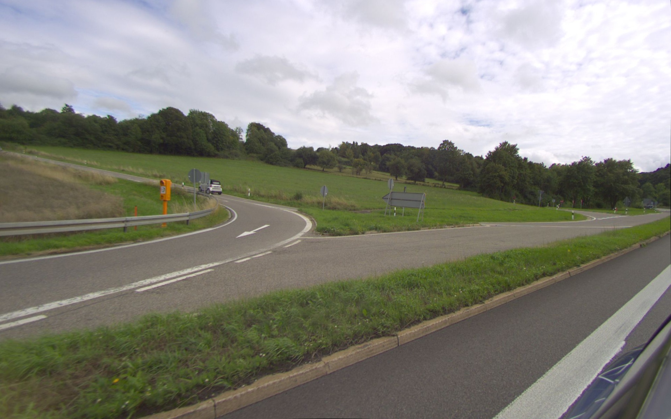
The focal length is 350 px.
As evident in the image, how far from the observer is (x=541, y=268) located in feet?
23.2

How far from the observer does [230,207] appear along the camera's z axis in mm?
27139

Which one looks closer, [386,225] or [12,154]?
[386,225]

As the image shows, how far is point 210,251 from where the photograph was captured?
9.83 metres

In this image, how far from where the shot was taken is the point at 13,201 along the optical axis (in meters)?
23.0

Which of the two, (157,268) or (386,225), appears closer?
(157,268)

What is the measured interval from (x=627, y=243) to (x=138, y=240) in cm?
1688

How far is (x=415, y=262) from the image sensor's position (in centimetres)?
872

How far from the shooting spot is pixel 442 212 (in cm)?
3461

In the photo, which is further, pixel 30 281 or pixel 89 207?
pixel 89 207

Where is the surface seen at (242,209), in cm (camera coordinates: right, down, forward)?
(-669, 28, 2616)

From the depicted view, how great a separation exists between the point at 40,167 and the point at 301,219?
47.1 m

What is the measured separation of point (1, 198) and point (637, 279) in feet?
108

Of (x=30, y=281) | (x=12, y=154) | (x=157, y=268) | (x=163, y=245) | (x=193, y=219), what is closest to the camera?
(x=30, y=281)

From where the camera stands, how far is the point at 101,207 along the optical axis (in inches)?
778

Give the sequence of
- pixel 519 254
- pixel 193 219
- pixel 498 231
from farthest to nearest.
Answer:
pixel 498 231, pixel 193 219, pixel 519 254

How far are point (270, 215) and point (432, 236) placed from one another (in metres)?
11.4

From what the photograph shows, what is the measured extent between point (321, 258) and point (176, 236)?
688 cm

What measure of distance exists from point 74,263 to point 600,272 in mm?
11959

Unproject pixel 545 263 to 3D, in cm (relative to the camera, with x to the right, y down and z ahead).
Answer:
(463, 121, 751)

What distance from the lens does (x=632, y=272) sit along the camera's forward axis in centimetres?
804

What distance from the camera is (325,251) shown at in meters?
10.3

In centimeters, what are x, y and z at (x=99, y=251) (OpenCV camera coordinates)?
(-633, 122, 950)
